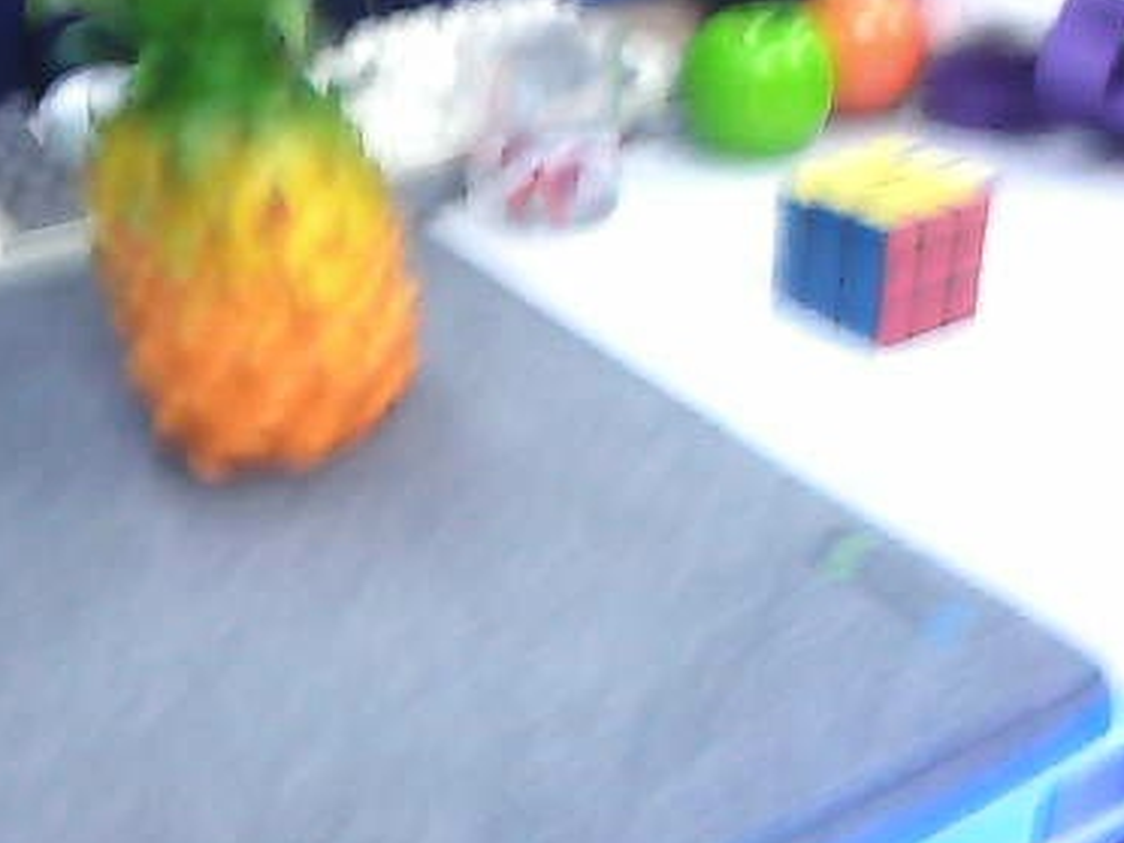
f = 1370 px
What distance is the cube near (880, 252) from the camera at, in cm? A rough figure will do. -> ~50 centimeters
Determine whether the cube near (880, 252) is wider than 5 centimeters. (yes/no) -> Yes
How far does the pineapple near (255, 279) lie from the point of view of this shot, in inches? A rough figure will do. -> ~16 inches
